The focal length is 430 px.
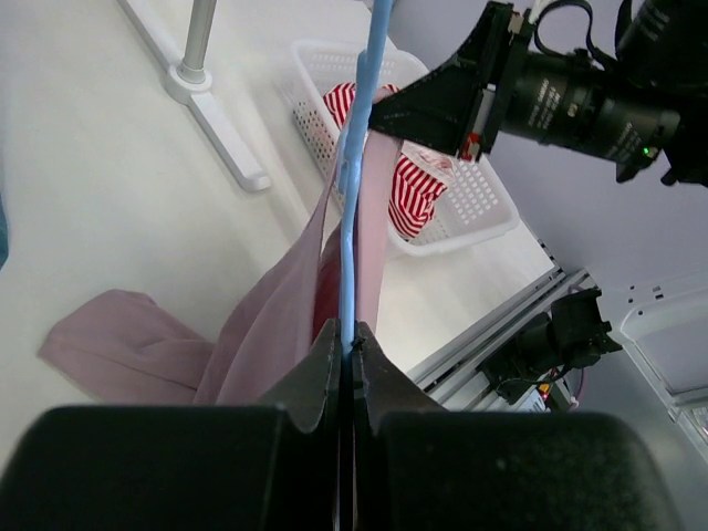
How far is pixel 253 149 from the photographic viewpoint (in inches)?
23.27

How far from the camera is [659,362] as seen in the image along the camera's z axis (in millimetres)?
813

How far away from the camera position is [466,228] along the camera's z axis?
2.286ft

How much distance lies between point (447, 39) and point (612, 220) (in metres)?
0.51

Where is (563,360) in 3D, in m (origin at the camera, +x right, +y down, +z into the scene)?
(0.277, 0.121, 0.571)

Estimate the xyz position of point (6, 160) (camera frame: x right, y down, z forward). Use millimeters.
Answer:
(-350, -109, 427)

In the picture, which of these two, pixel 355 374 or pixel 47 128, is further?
pixel 47 128

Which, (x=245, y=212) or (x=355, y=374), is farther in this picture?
(x=245, y=212)

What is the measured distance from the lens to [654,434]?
2.386ft

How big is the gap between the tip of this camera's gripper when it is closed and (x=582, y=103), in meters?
0.23

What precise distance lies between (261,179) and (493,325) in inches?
15.96

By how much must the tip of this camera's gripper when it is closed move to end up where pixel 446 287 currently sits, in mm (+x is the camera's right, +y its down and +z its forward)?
(139, 7, 502)

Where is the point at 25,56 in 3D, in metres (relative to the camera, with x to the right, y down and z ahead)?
(-0.378, -0.244, 0.490)

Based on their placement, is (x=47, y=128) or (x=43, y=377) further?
(x=47, y=128)

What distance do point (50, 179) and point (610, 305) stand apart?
652 mm

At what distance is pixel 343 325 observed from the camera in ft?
0.42

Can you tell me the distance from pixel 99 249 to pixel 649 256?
864 mm

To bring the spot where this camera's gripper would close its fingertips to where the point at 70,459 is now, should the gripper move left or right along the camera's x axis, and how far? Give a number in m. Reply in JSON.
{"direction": "left", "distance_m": 0.019}

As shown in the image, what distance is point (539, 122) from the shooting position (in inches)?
11.39

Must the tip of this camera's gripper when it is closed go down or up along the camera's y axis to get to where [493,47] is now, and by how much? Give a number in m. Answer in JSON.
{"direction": "up", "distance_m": 0.162}

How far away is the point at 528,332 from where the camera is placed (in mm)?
621

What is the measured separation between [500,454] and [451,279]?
64.8 centimetres

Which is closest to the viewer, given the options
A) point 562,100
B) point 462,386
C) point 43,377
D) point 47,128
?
point 562,100

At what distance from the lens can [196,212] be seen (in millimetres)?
504

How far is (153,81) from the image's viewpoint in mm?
562

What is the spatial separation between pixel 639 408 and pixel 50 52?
1.02 metres

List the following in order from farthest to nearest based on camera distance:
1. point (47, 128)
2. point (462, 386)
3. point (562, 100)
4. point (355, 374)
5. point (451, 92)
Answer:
point (462, 386) > point (47, 128) > point (451, 92) > point (562, 100) > point (355, 374)
